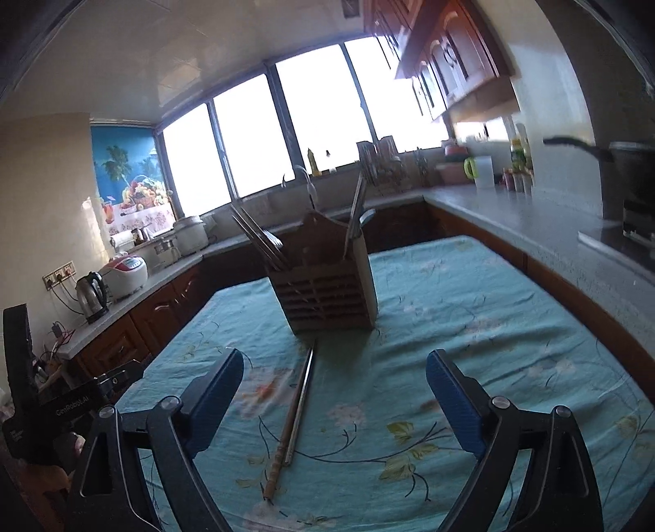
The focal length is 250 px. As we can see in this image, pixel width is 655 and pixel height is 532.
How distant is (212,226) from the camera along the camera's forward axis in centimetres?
187.1

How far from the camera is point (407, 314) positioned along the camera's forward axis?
36.5 centimetres

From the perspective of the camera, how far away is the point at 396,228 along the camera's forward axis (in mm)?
1310

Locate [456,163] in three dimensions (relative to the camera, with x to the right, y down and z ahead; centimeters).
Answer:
(80.9, -76.5, 136.6)

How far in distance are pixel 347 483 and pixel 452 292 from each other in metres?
0.322

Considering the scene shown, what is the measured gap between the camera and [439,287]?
0.406 metres

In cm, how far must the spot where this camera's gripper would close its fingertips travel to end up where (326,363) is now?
20.5

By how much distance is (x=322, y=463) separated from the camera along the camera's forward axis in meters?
0.185

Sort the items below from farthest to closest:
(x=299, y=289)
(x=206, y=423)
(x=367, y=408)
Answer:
(x=299, y=289) → (x=367, y=408) → (x=206, y=423)

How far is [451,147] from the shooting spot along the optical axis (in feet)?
4.639

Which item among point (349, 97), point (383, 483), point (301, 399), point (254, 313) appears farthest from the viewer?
point (349, 97)

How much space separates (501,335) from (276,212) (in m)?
1.751

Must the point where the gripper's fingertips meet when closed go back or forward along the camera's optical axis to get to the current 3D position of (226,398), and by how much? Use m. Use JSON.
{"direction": "back", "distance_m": 0.041}

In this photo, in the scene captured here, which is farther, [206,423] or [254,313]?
[254,313]

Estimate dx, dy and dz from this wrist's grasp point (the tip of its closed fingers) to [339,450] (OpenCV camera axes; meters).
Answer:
(0.006, 0.120, 0.065)

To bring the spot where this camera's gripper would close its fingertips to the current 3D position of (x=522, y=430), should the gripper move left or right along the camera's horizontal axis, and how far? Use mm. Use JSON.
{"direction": "right", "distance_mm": 54}

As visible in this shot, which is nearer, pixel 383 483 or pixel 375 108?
pixel 383 483

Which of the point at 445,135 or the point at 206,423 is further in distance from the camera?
the point at 445,135

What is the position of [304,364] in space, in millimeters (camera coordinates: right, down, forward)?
(-37, 112, 325)

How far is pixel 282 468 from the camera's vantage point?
0.598 ft

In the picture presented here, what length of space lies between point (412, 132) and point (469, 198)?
1.174m

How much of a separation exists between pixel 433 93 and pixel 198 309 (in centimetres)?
193.4

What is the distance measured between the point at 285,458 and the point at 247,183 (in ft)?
6.772

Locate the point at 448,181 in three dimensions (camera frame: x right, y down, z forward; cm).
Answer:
(75.9, -65.1, 142.9)

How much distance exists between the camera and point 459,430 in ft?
0.223

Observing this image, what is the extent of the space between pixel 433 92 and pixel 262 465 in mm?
1749

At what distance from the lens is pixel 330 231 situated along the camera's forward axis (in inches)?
14.64
